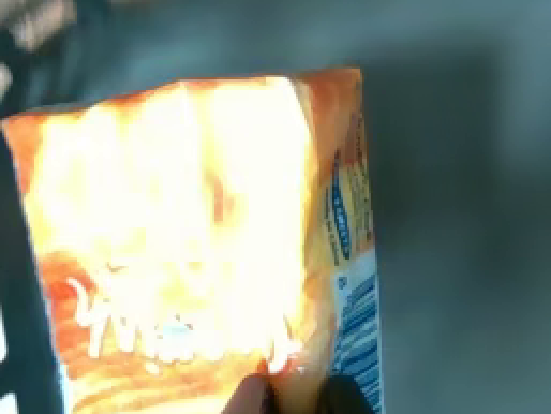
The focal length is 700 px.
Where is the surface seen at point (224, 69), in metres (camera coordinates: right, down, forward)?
(-0.015, -0.040, 0.202)

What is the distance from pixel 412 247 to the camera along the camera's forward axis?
0.21 m

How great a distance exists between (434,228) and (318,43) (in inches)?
2.51

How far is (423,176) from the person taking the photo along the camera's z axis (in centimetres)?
20.4

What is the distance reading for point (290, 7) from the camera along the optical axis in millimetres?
197

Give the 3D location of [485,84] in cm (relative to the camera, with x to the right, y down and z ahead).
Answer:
(6.1, -3.6, 20.1)

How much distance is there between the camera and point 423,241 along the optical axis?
20.5 centimetres

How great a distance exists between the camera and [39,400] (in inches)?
7.89

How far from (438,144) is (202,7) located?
0.08m

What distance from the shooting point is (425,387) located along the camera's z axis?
20.9 cm

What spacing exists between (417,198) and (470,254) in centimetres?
2.3

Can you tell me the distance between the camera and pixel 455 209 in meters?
0.20

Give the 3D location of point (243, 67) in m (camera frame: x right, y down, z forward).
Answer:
(-0.009, -0.041, 0.202)

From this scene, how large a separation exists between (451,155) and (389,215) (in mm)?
25

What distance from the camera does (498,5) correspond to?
198 mm

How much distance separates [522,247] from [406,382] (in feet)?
0.17

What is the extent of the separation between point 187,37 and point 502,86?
93 millimetres

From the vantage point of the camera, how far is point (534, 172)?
203 mm
